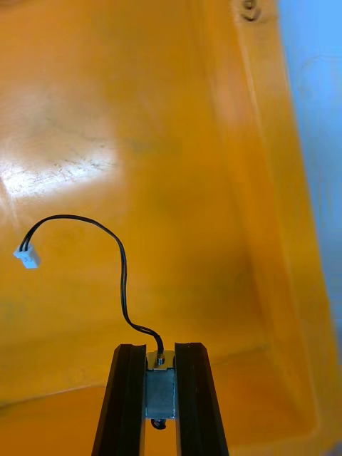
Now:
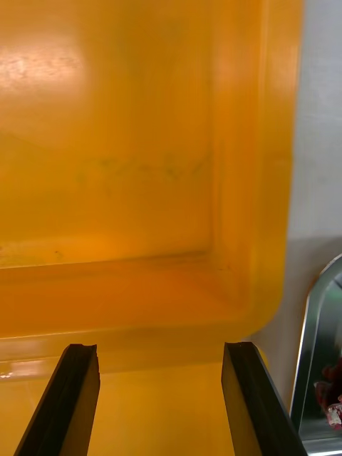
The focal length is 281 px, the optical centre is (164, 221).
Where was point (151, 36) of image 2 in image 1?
[181, 186]
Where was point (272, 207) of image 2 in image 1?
[321, 341]
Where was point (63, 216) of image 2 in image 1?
[132, 338]
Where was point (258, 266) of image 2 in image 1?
[320, 391]
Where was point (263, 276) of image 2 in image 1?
[327, 398]
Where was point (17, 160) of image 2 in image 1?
[88, 300]
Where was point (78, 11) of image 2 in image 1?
[120, 182]
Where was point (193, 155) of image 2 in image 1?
[236, 269]
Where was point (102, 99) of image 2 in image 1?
[149, 241]
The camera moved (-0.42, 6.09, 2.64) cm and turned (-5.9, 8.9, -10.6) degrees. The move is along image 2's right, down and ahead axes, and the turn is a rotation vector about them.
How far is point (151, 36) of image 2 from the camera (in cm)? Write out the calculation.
Match in image 1: (181, 186)
Lens distortion: small
With the camera's turn undone = (181, 186) rotated by (5.9, -8.9, 10.6) degrees = (146, 156)
Shift in y = 156 - 36 = 120 px
Pixels from centre = 156 - 221 = -65 px
Depth = (focal length * move down - pixels from centre * move ahead) / shift = (281 * 6.09 - (-65) * 2.64) / 120 = (1711.29 - (-171.6)) / 120 = 1882.89 / 120 = 15.7 cm
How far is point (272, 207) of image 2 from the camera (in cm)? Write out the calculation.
Match in image 1: (321, 341)
Lens distortion: small
With the camera's turn undone = (321, 341) rotated by (5.9, -8.9, 10.6) degrees = (244, 322)
Shift in y = 322 - 207 = 115 px
Pixels from centre = 322 - 221 = 101 px
Depth = (focal length * move down - pixels from centre * move ahead) / shift = (281 * 6.09 - 101 * 2.64) / 115 = (1711.29 - 266.64) / 115 = 1444.65 / 115 = 12.6 cm
